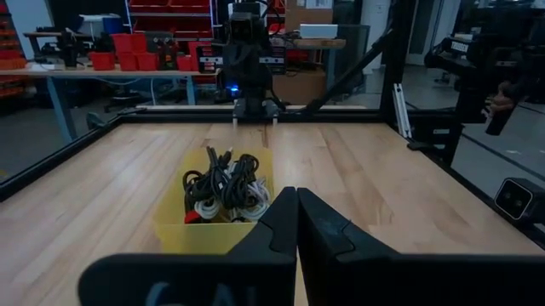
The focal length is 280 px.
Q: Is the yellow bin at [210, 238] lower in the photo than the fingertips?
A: Yes.
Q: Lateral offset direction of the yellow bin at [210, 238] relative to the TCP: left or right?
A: The yellow bin at [210, 238] is positioned to the gripper's left.
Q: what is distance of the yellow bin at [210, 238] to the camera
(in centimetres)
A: The distance between the lens and the yellow bin at [210, 238] is 28 cm.
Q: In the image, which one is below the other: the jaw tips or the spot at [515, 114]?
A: In the image, the jaw tips are below the spot at [515, 114].
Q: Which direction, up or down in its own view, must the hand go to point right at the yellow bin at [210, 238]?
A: Aiming the end effector at the yellow bin at [210, 238] requires, in the camera image, a move down.
